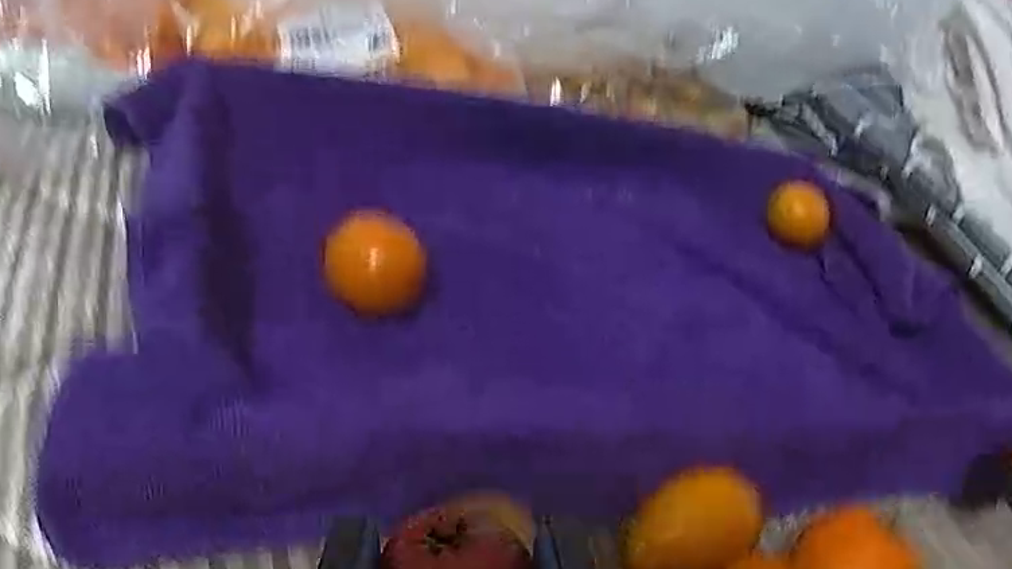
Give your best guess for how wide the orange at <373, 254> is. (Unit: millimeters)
About 32 mm, judging by the image.
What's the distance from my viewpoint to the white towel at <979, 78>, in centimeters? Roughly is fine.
I'd estimate 44 cm.
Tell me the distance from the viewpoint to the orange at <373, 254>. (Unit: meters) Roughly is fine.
I'd say 0.25 m.
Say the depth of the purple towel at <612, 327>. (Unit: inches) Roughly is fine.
The depth is 12 in.
